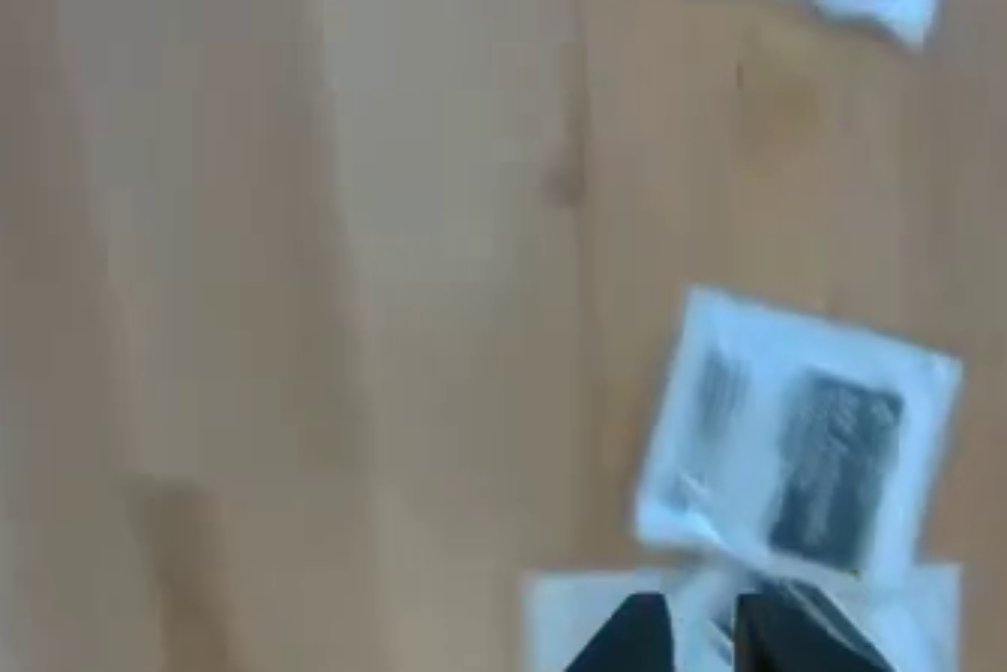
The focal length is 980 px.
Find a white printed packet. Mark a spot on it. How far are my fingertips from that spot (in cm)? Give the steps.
Where the fingertips would meet: at (724, 645), depth ≈ 10.9 cm
White printed packet: at (792, 466), depth ≈ 19.4 cm
Ahead = object depth − fingertip depth = 19.4 − 10.9 = 8.5 cm
Right of the fingertips ≈ 2.2 cm
Down from the fingertips ≈ -2.1 cm
Distance = √(ahead² + right² + down²) = √(8.5² + 2.2² + (-2.1)²) = 9.0 cm
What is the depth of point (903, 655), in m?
0.202
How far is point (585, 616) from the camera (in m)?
0.195
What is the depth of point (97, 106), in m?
0.172
